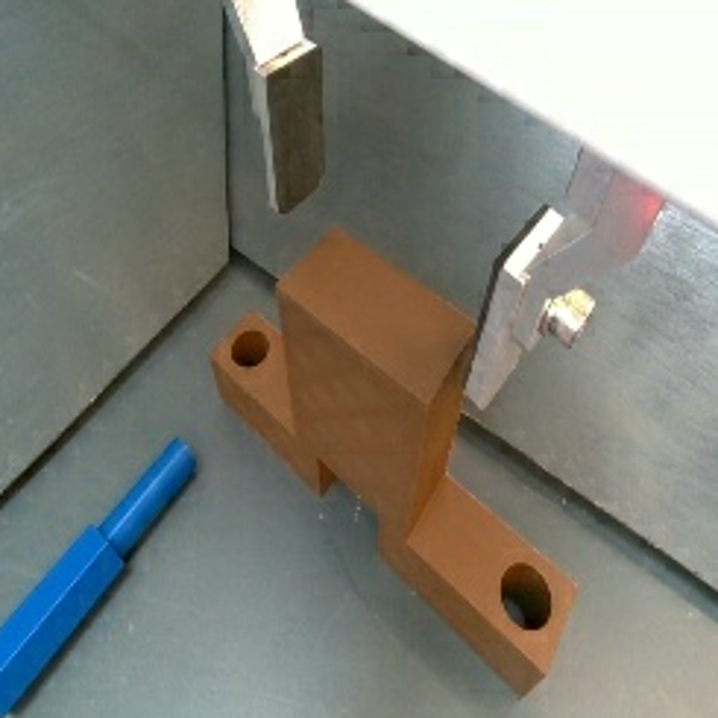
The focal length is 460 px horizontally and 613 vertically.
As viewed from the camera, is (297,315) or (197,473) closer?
(297,315)

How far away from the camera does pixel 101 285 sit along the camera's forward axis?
247 millimetres

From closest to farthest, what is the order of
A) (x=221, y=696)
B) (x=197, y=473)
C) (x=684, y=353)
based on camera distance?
(x=221, y=696) < (x=684, y=353) < (x=197, y=473)

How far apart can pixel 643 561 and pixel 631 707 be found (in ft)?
0.167

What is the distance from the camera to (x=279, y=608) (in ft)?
0.653

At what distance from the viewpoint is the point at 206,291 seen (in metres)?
0.294

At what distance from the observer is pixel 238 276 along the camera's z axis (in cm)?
30.1

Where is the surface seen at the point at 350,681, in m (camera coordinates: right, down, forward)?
(-0.004, 0.099, 0.186)

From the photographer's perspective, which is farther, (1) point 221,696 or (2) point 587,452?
(2) point 587,452

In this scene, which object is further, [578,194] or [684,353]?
[684,353]

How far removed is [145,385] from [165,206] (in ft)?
0.266

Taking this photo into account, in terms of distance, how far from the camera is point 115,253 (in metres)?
0.252

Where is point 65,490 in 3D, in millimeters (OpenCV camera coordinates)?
(-146, 49, 224)

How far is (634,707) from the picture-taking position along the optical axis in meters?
0.183

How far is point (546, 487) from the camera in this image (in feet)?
0.757

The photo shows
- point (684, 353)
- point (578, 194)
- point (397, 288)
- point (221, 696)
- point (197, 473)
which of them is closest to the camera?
point (578, 194)

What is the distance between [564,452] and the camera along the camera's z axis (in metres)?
0.221

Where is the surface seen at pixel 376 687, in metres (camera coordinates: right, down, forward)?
(0.007, 0.100, 0.185)

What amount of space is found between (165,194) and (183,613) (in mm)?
179

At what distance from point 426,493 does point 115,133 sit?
22.4 centimetres

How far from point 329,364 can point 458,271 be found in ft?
0.370

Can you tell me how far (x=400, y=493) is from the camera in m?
0.167

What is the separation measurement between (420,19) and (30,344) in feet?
0.758
